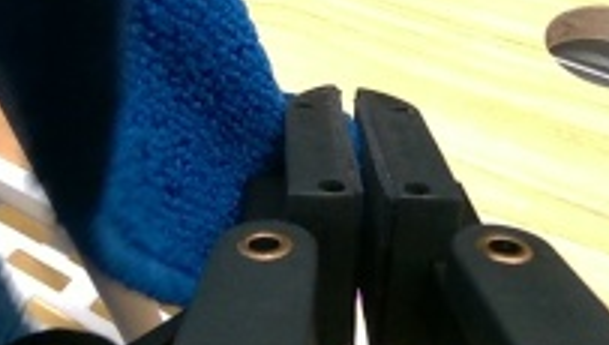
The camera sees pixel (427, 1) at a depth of 26.9 centimeters.
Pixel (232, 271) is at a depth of 6.8 centimeters.
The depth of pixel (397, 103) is 10.7 centimeters.
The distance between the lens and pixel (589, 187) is 20.4 centimeters.
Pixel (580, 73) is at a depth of 24.3 centimeters.
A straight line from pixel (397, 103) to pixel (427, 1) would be 17.7 centimeters long.
